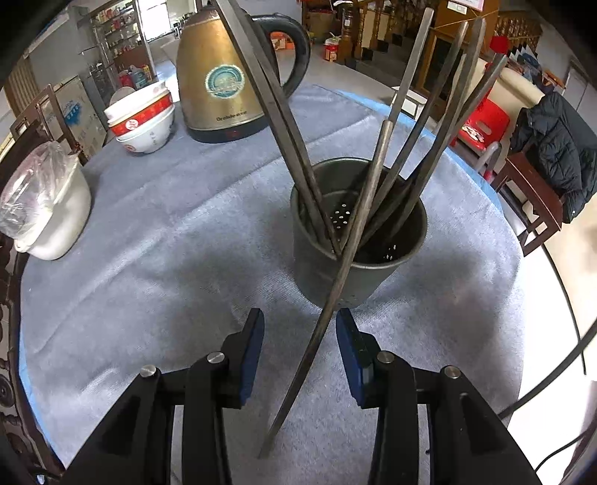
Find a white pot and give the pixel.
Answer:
(52, 209)

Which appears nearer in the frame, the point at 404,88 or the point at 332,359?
the point at 404,88

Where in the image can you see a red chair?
(481, 127)

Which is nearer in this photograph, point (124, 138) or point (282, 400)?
point (282, 400)

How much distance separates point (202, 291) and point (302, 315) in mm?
96

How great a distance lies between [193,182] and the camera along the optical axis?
26.6 centimetres

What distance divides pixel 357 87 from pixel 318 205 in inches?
92.31

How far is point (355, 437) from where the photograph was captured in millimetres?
142

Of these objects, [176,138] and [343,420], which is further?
[176,138]

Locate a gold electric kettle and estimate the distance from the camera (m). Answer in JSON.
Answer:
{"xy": [220, 75], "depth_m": 0.212}

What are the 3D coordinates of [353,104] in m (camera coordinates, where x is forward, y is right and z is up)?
(0.365, 0.109, 0.294)

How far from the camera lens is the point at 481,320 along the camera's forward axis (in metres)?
0.182

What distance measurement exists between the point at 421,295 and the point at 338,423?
0.140 meters

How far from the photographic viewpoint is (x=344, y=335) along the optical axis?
0.100m

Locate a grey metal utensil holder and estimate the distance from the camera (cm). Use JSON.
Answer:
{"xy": [373, 283], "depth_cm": 13.0}

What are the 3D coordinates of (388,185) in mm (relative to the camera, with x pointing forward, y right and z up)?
(135, 59, 45)

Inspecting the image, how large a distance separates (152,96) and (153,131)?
5.9cm

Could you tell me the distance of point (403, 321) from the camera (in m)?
0.187

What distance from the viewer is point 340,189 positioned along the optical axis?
0.156 m

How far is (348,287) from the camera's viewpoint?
0.134 metres

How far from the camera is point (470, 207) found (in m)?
0.248
